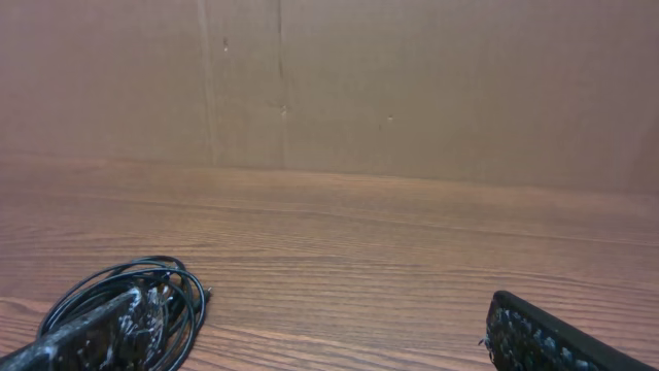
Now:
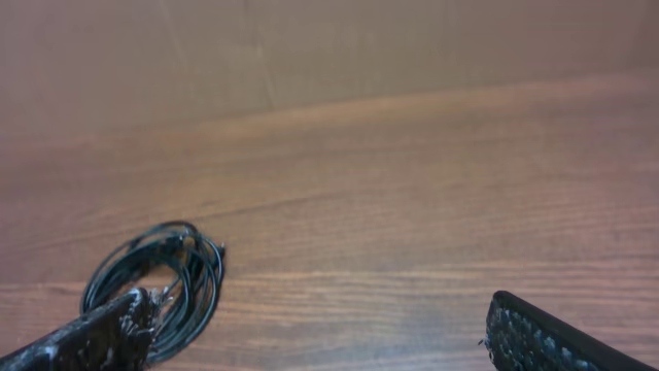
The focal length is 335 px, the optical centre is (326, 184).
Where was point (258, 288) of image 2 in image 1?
[238, 342]
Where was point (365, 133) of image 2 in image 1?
[370, 205]
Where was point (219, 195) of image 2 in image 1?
[216, 238]
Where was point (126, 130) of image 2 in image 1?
[137, 161]
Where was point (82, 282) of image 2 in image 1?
[48, 303]
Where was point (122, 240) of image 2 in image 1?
[104, 266]
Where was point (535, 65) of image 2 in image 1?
[539, 172]
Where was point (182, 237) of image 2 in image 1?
[170, 273]
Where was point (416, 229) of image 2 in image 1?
[414, 308]
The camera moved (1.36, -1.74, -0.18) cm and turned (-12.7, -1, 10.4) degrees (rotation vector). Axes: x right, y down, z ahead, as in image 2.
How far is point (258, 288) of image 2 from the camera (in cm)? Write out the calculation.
Same point in image 1: (238, 342)
Lens distortion: small
Corrected for the turn = (238, 342) rotated by (12.7, 1, -10.4) degrees = (272, 270)
Parallax in y = 270 - 288 = -18 px
Pixels from centre = 270 - 184 = 86 px
Depth = (focal length × move down - pixels from centre × move ahead) / parallax = (335 × (-1.74) - 86 × (-0.18)) / (-18) = (-582.9 - (-15.48)) / (-18) = -567.42 / (-18) = 31.5 cm
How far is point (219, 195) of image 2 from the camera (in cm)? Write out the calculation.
Same point in image 1: (216, 238)
Lens distortion: small
Corrected for the turn = (216, 238) rotated by (12.7, 1, -10.4) degrees = (229, 182)
Parallax in y = 182 - 195 = -13 px
Pixels from centre = 182 - 184 = -2 px
Depth = (focal length × move down - pixels from centre × move ahead) / parallax = (335 × (-1.74) - (-2) × (-0.18)) / (-13) = (-582.9 - 0.36) / (-13) = -583.26 / (-13) = 44.9 cm
